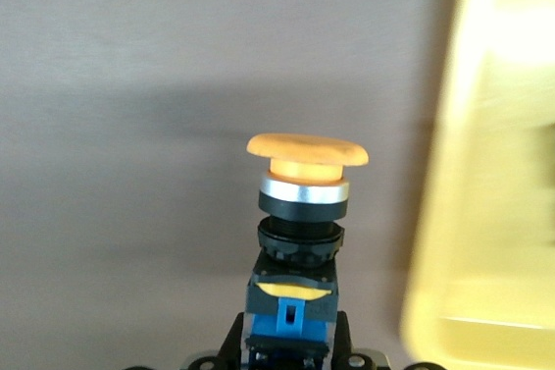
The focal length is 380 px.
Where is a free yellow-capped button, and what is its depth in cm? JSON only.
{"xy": [301, 158], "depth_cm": 10.8}
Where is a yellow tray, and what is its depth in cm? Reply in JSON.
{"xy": [511, 305], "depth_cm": 25.2}
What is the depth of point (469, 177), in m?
0.227
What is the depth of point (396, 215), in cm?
23.7
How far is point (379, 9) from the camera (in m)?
0.204
